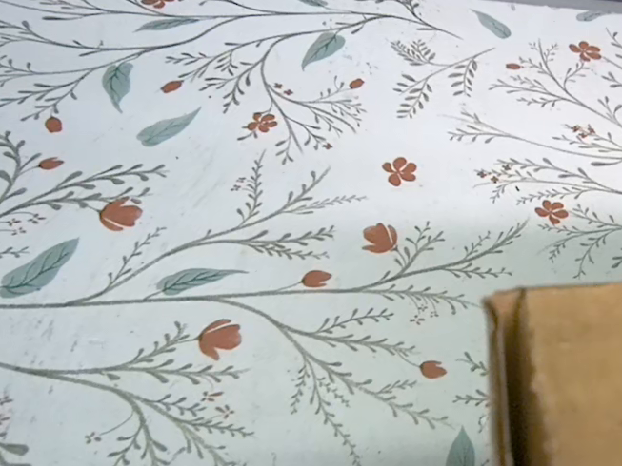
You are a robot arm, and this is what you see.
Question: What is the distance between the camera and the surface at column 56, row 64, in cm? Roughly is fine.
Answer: 37 centimetres

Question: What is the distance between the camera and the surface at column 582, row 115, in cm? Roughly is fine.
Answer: 32 centimetres

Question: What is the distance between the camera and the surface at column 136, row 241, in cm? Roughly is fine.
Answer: 30 centimetres

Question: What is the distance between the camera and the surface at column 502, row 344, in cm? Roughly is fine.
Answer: 8 centimetres

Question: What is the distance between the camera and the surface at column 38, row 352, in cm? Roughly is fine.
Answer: 27 centimetres

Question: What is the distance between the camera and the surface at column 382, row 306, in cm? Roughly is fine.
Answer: 26 centimetres

